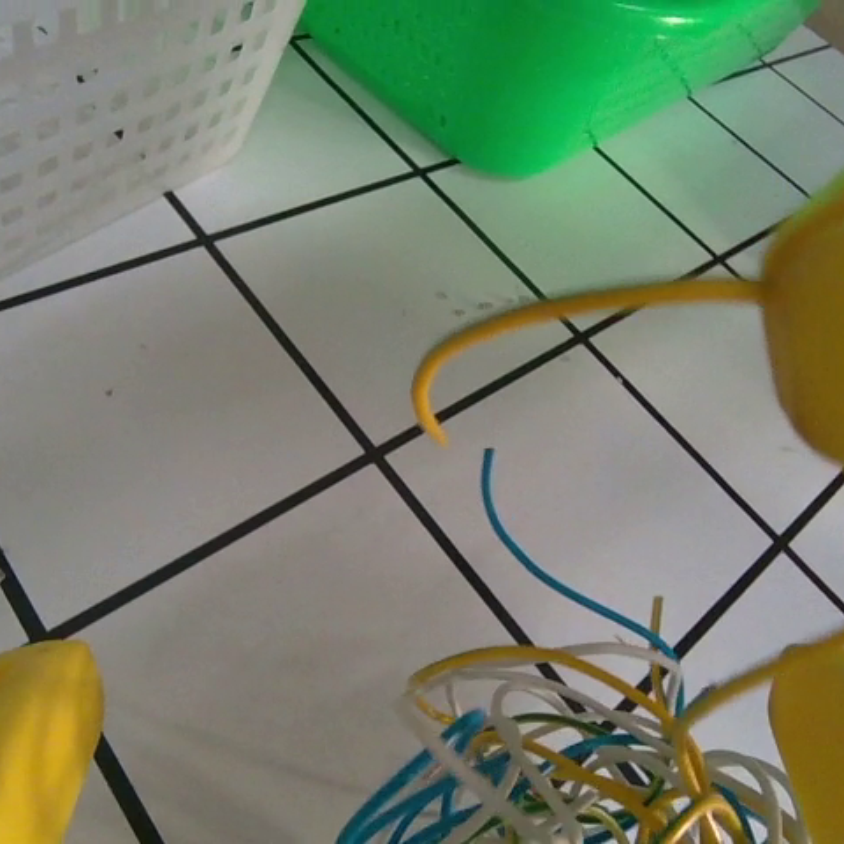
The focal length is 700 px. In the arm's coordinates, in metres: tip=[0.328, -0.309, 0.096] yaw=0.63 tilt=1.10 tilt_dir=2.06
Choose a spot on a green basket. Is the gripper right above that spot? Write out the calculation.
Green basket: at (516, 83)
Going straight down, the gripper lands at: (331, 781)
Error right in the image: about 0.040 m
Error up in the image: about 0.221 m
Image right, in the arm's axes = (cos(yaw), sin(yaw)) = (cos(0.63), sin(0.63)) = (0.808, 0.589)
Image up, in the arm's axes = (-sin(yaw), cos(yaw)) = (-0.589, 0.808)
Move = error right * image right + error up * image up = 0.040 * (0.808, 0.589) + 0.221 * (-0.589, 0.808) = (-0.098, 0.202) m
Target = tip + move = (0.328, -0.309) + (-0.098, 0.202) = (0.230, -0.107) m
Length of the move = sqrt((-0.098)^2 + 0.202^2) = 0.225 m
Lined up (within 0.02 m)? 0.225 >= 0.02, so no
